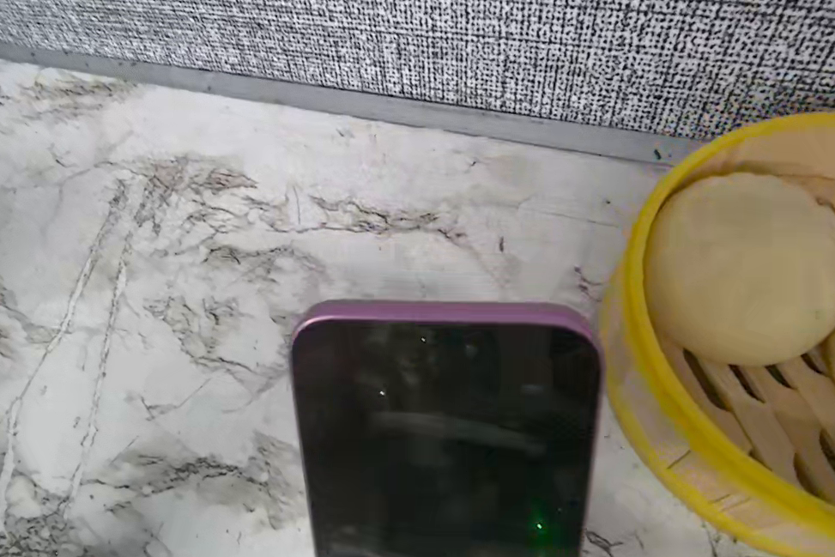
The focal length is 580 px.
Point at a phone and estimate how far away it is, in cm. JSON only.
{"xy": [449, 396], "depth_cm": 13.2}
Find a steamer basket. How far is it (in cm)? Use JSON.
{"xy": [815, 472], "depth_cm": 21.9}
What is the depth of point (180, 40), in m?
0.464
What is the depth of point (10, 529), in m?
0.324
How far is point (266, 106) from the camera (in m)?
0.421
